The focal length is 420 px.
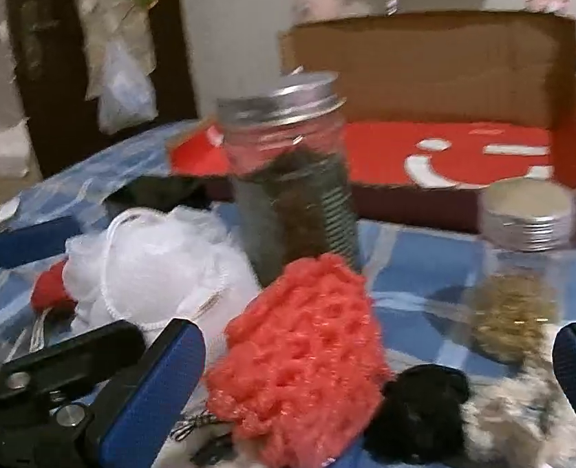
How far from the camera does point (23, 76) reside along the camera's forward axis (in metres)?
1.099

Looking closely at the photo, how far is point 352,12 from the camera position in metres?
1.269

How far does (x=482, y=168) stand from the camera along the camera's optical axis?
0.357 m

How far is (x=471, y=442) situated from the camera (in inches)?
4.85

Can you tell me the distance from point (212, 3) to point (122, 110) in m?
0.598

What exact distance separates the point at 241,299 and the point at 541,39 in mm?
426

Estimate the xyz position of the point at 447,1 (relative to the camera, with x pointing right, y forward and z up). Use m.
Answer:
(0.462, 1.090, 0.715)

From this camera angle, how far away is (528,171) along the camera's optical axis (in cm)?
33.3

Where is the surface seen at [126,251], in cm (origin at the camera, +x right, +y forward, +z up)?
(-6.5, 16.2, -0.8)

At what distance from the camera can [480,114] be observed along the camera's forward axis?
45.1cm

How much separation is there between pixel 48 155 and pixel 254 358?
140.1 centimetres

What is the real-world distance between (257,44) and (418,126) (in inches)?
48.93

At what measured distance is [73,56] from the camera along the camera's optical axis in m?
1.242

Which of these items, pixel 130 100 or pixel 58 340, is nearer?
pixel 58 340

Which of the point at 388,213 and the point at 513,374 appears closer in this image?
the point at 513,374

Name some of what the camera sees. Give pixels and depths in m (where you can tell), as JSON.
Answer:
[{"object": "black fluffy ball", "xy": [420, 412], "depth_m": 0.137}, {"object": "silver lid", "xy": [528, 215], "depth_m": 0.141}, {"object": "orange-red knobbly mesh sponge", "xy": [305, 371]}]

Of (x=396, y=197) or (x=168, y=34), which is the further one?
(x=168, y=34)

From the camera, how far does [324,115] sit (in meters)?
0.174
